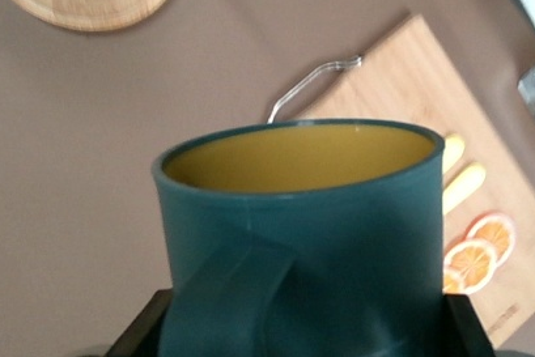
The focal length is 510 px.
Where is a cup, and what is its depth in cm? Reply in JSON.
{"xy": [302, 275], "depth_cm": 10.9}
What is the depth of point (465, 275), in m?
0.488
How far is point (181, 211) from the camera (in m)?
0.113
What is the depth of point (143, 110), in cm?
39.3
